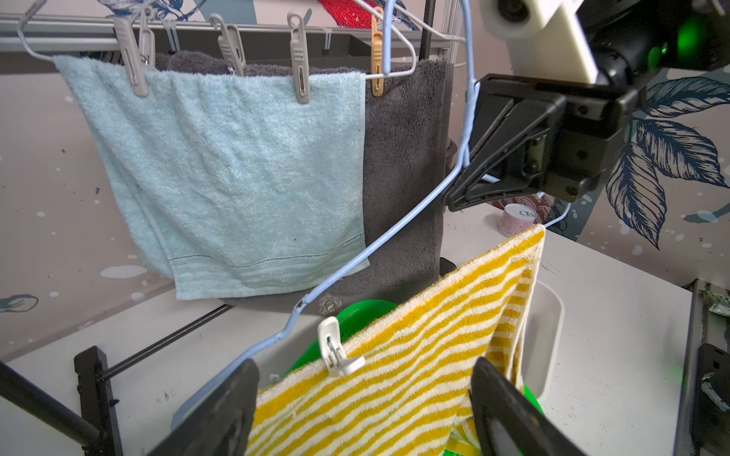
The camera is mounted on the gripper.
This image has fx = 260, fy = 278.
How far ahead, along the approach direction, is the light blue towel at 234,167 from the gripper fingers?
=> Estimated 8.6 inches.
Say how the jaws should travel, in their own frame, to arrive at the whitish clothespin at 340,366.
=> The TCP reaches the whitish clothespin at 340,366 after a tool-frame translation of 0.6 inches to the left, 2.3 inches down and 1.6 inches forward.
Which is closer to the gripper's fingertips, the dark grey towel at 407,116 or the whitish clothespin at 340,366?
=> The whitish clothespin is nearest.
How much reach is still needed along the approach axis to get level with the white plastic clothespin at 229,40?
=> 9.6 inches along the approach axis.
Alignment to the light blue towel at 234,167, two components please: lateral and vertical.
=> About 5.6 inches to the left and 0.5 inches up.
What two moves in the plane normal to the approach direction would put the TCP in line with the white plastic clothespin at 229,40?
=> Adjust 5.3 inches to the left and 4.9 inches up.
